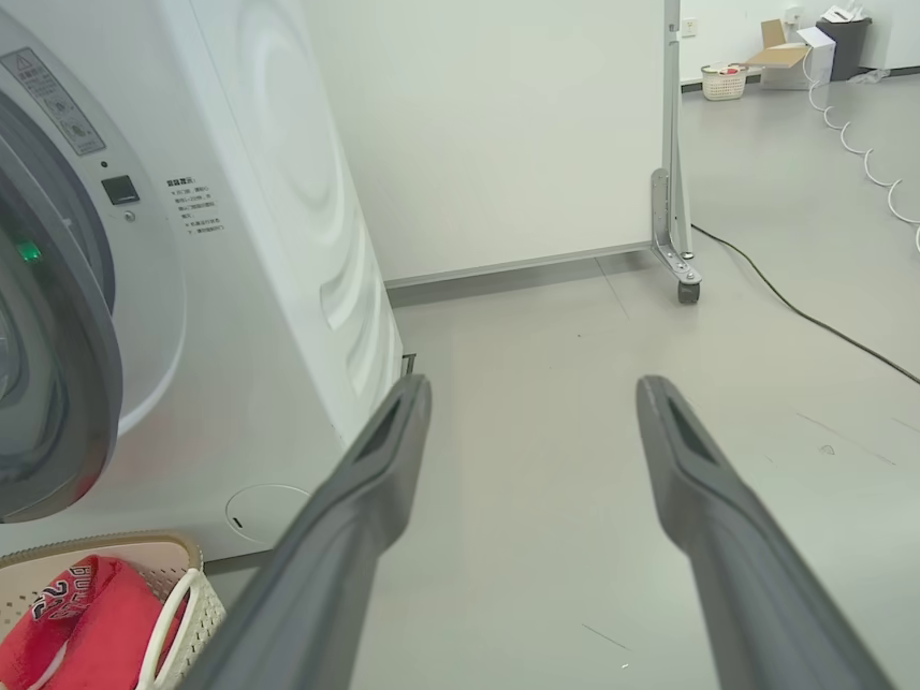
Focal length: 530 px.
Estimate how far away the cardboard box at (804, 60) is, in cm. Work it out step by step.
Physical size: about 35.3 cm
Opposite edges: (761, 51), (831, 67)
Size in the image = sqrt((831 - 761)^2 + (67 - 51)^2) = 72 px
Depth = focal length * physical size / size in the image = 530 * 35.3 / 72 = 259.8 cm
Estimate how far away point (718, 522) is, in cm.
7.8
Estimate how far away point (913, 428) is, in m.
0.690
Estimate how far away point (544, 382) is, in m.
0.896
